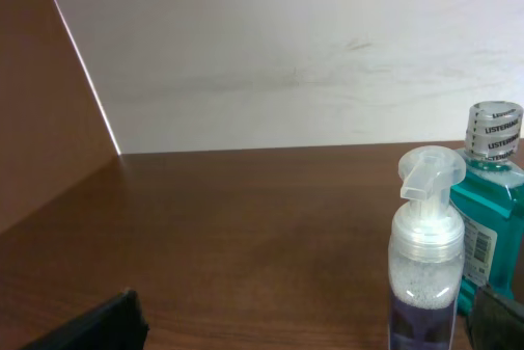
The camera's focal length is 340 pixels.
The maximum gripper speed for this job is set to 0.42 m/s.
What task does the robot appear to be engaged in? The robot appears to be preparing to handle one of the bottles on the brown surface.
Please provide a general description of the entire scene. A clear pump bottle containing dark liquid and foam stands on a brown surface, with a teal bottle with a clear cap behind it to the right. A pale wall or panel forms the background, and a brown panel rises on the left. Two dark gripper fingertips are visible near the lower edge of the view.
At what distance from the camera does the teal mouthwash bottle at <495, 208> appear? Depth: 228 mm.
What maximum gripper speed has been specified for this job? 0.42 m/s
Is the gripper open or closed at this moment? The gripper appears to be open, as its two dark fingertips are spread far apart.
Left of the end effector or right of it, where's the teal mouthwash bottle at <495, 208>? Right.
